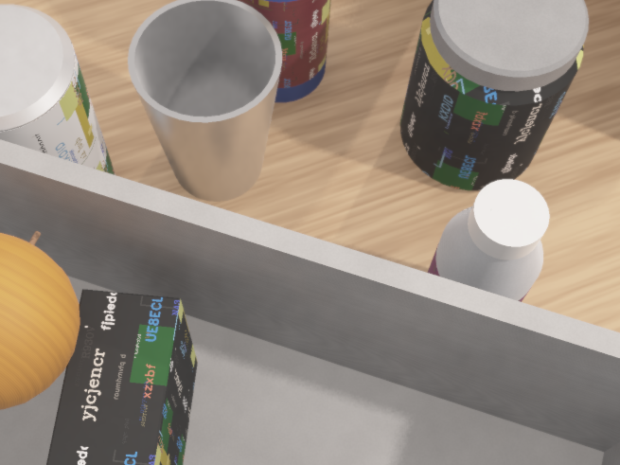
Q1. Q: distance between the cup at pixel (x=208, y=80) and the jar at pixel (x=491, y=68)? Tell me briefly.
A1. It's about 15.3 cm.

Q2. Q: distance between the spot at (x=296, y=382) and the spot at (x=35, y=393)? Tell me briefly.
A2. It's about 14.9 cm.

Q3. Q: distance between the spot at (x=453, y=366) and the spot at (x=307, y=247)? Tell me briefly.
A3. It's about 9.8 cm.

Q4. Q: distance between the spot at (x=599, y=96) and the spot at (x=434, y=434)? Tell me briefly.
A4. It's about 22.7 cm.

